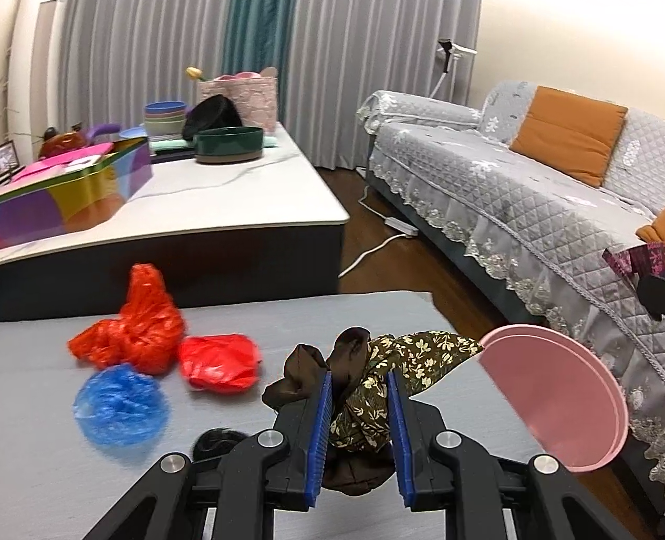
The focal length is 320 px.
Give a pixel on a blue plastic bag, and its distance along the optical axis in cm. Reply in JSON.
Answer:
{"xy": [120, 412], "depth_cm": 21.1}

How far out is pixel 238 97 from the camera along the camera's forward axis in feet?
2.396

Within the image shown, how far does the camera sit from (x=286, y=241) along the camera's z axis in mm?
348

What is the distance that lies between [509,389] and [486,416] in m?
0.273

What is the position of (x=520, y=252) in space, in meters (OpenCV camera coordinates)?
(0.464, -0.052, 0.705)

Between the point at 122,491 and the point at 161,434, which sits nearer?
the point at 122,491

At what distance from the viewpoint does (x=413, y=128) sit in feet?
4.624

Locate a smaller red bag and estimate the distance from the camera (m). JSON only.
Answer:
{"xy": [219, 357], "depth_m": 0.261}

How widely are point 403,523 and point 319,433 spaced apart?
0.545 feet

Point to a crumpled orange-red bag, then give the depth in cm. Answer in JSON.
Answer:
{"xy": [135, 330], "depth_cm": 25.4}

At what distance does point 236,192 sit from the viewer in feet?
1.369

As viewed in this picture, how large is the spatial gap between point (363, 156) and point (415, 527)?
7.465 ft

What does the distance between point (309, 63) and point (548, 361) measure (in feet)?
6.859

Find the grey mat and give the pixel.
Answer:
[20,454]

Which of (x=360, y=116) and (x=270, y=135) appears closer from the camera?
(x=270, y=135)

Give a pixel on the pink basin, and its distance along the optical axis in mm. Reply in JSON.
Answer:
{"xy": [561, 401], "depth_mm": 400}

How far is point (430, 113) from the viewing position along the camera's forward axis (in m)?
1.601

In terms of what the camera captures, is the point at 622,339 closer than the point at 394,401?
No

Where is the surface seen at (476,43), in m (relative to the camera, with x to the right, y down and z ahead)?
(1.012, -1.737, 1.811)

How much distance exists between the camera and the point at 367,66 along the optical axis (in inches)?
73.62

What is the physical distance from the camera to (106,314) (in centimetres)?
32.9

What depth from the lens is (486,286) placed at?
85.9cm
